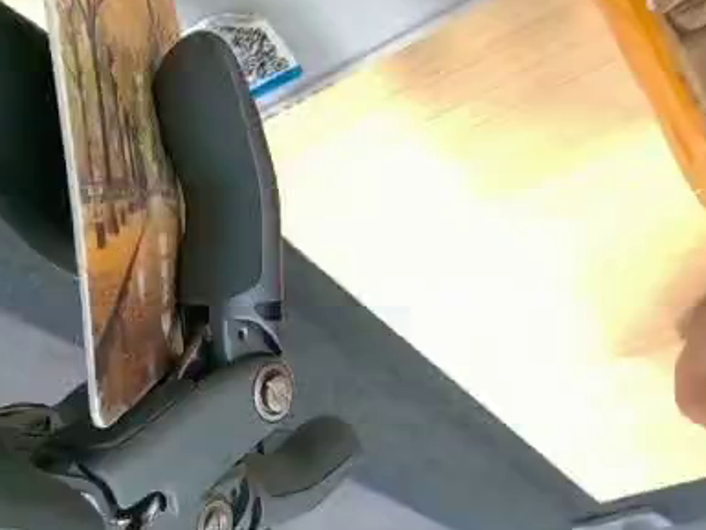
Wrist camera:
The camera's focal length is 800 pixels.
**need distance the spot at pixel column 296, row 200 to the spot at pixel column 633, row 321
A: 7.1 in
B: 2.7 in
C: 1.6 in
D: 4.4 in**
A

**Is the spot at pixel column 662, row 314 nearer the camera than the spot at pixel column 329, row 198 is?
A: No
B: Yes**
A

**Which lies at a shorter distance from the camera: the spot at pixel column 642, row 277 or the spot at pixel column 296, row 200?
A: the spot at pixel column 296, row 200
B: the spot at pixel column 642, row 277**
A

**Which is further into the scene, the spot at pixel column 452, row 171 or the spot at pixel column 633, row 321?
A: the spot at pixel column 452, row 171
B: the spot at pixel column 633, row 321**
B

